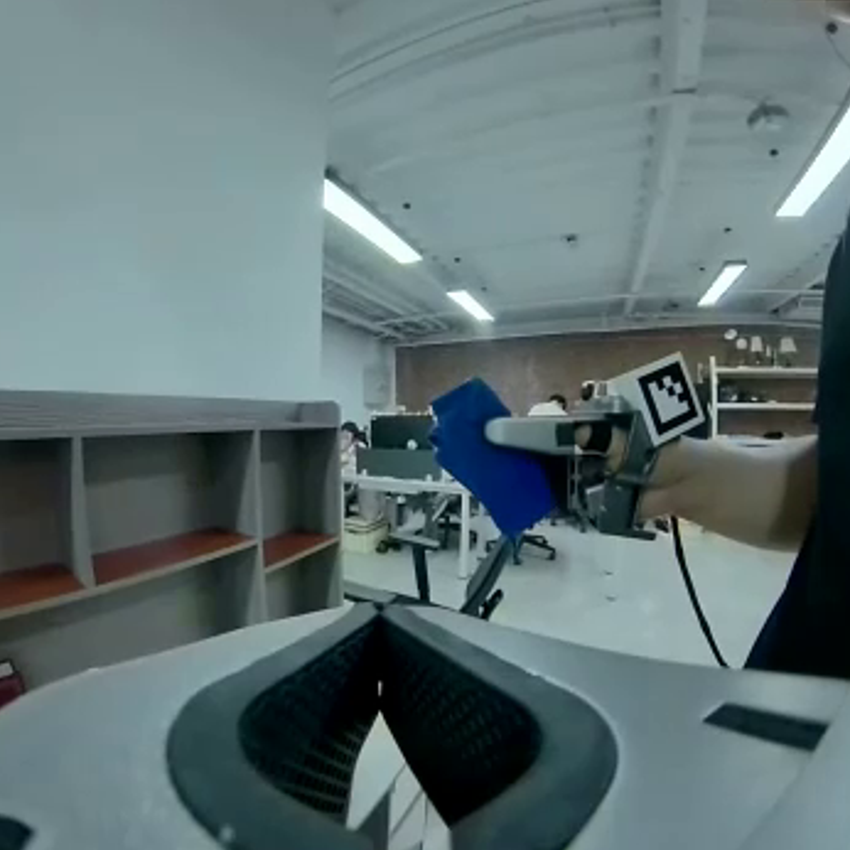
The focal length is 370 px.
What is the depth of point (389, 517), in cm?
376.7
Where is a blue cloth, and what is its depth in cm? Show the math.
Location: (507, 480)
Endpoints: (448, 394), (529, 527)
Span in the image = sqrt((529 - 448)^2 + (527 - 394)^2) = 156 px
True span ≈ 14.1 cm
Distance = focal length * true span / span in the image = 370 * 14.1 / 156 = 33.4 cm
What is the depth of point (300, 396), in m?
0.97
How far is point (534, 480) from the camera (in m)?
0.32
